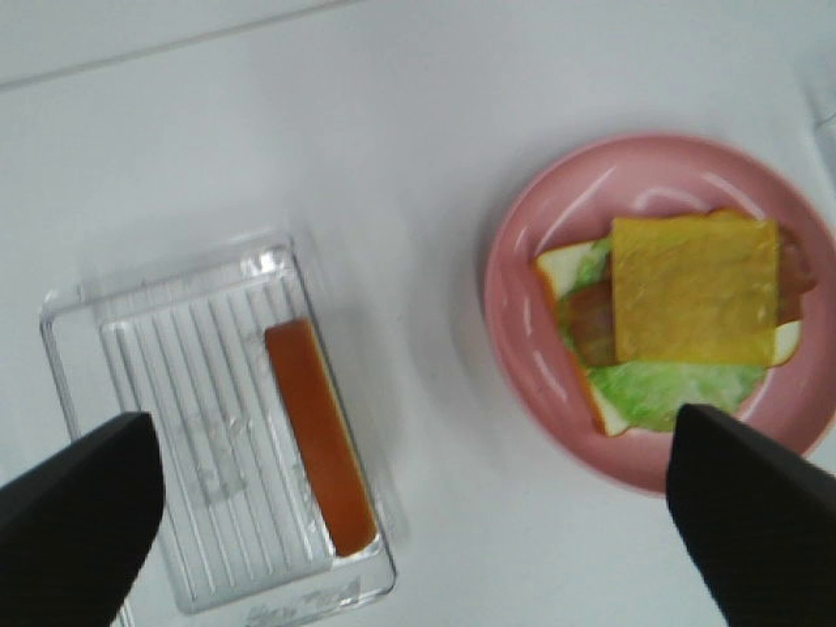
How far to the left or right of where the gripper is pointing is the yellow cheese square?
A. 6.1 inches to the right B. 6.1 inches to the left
A
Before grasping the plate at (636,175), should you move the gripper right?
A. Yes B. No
A
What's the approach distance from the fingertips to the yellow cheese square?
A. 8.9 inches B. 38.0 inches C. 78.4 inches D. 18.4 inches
A
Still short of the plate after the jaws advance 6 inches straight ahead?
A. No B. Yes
B
